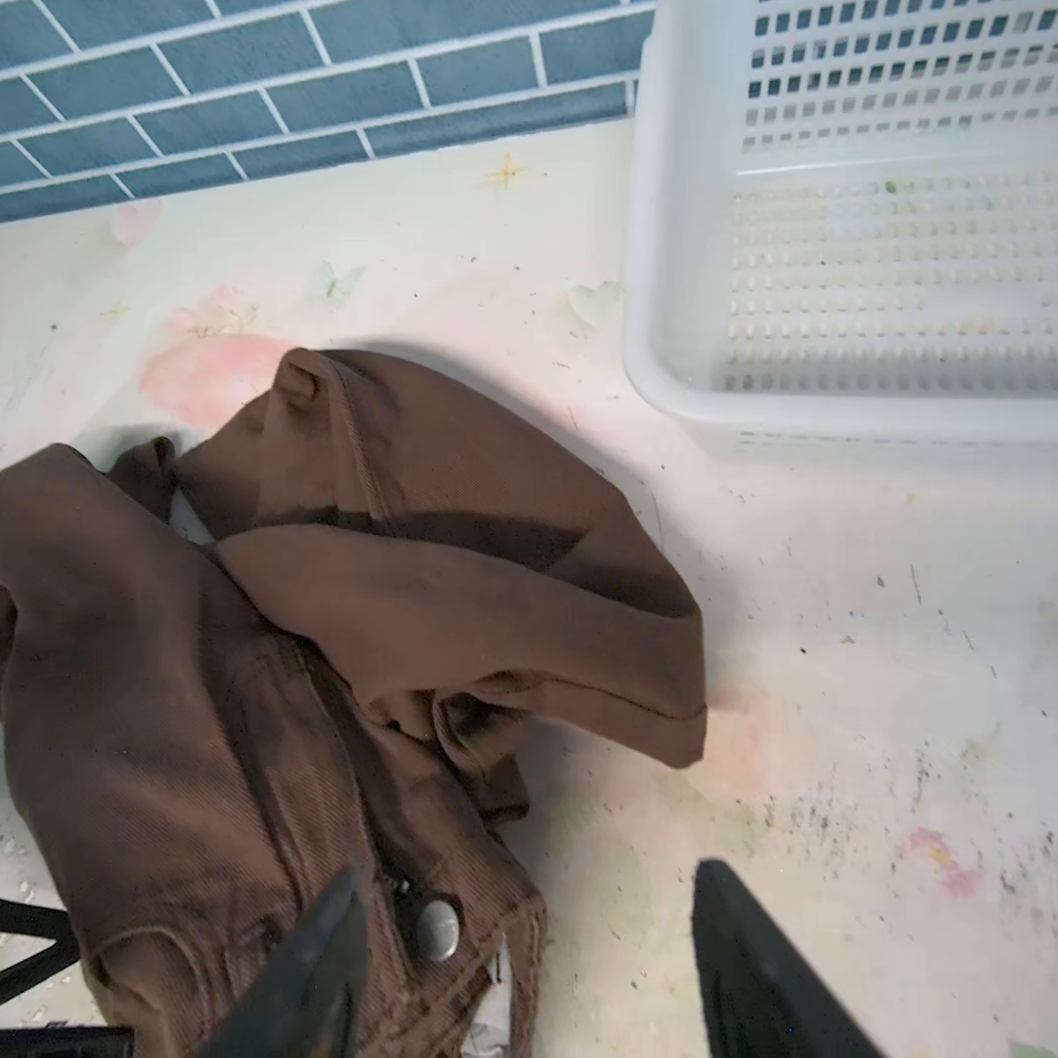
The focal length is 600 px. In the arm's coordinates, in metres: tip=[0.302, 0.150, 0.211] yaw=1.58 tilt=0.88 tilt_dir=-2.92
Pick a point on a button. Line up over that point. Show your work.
Button: at (440, 923)
Spot straight below the gripper: (624, 840)
Error right in the picture ≈ -0.059 m
Error up in the picture ≈ -0.022 m
Picture right, in the arm's axes = (cos(yaw), sin(yaw)) = (cos(1.58), sin(1.58)) = (-0.009, 1.000)
Picture up, in the arm's axes = (-sin(yaw), cos(yaw)) = (-1.000, -0.009)
Move = error right × picture right + error up × picture up = -0.059 × (-0.009, 1.000) + (-0.022) × (-1.000, -0.009) = (0.023, -0.059) m
New position = tip + move = (0.302, 0.150) + (0.023, -0.059) = (0.325, 0.091) m
Length of the move = √(0.023² + (-0.059)²) = 0.063 m
Already lined up (within 0.02 m)? 0.063 ≥ 0.02, so no
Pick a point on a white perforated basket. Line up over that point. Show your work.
White perforated basket: at (987, 218)
Spot straight below the gripper: (624, 840)
Error right in the picture ≈ 0.228 m
Error up in the picture ≈ 0.303 m
Picture right, in the arm's axes = (cos(yaw), sin(yaw)) = (cos(1.58), sin(1.58)) = (-0.009, 1.000)
Picture up, in the arm's axes = (-sin(yaw), cos(yaw)) = (-1.000, -0.009)
Move = error right × picture right + error up × picture up = 0.228 × (-0.009, 1.000) + 0.303 × (-1.000, -0.009) = (-0.305, 0.225) m
New position = tip + move = (0.302, 0.150) + (-0.305, 0.225) = (-0.003, 0.375) m
Length of the move = √((-0.305)² + 0.225²) = 0.379 m
Already lined up (within 0.02 m)? 0.379 ≥ 0.02, so no
